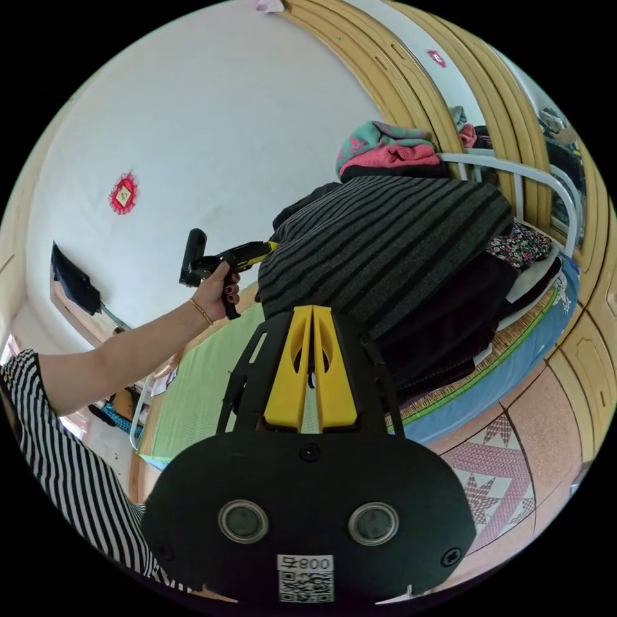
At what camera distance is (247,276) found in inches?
60.43
